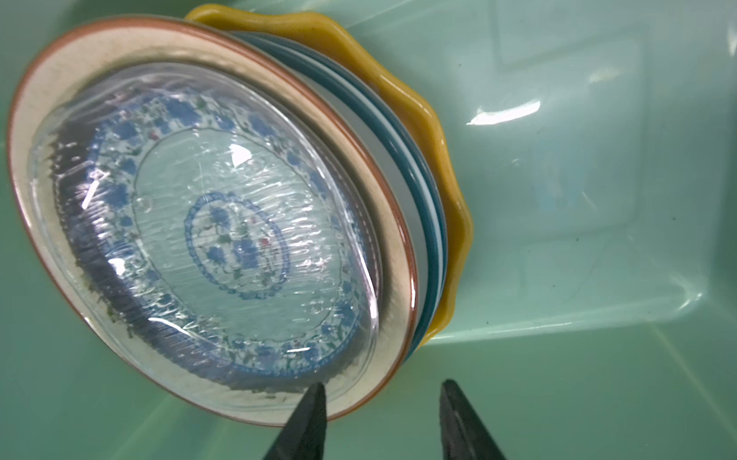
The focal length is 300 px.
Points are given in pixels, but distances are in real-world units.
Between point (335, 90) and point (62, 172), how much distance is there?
0.122 meters

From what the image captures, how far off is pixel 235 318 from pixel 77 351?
81 millimetres

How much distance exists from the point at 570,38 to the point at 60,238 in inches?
9.58

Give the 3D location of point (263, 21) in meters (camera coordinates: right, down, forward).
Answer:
(-0.042, -0.078, 0.119)

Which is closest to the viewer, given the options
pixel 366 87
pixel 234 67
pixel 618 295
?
pixel 234 67

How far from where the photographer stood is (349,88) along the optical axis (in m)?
0.108

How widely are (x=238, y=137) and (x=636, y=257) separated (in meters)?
0.196

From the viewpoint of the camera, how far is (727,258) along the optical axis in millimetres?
131

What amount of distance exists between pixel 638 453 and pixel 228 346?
197 mm

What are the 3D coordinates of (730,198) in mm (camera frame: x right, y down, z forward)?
(161, -13, 124)

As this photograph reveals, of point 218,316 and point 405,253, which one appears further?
point 218,316

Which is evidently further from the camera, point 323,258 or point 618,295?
point 618,295

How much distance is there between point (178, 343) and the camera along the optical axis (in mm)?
166

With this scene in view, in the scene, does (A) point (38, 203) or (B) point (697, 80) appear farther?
(A) point (38, 203)

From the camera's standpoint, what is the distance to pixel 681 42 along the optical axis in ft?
0.365

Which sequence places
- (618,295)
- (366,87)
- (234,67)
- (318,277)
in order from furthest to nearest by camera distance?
(618,295)
(318,277)
(366,87)
(234,67)

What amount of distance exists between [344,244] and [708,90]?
16.0cm

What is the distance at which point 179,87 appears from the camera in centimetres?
10.5

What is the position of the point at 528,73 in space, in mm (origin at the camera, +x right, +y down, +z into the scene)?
(70, -64, 127)

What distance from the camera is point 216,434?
19.5 centimetres

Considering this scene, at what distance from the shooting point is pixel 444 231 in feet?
0.418

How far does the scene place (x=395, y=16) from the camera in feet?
0.423

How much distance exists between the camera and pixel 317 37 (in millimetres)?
116
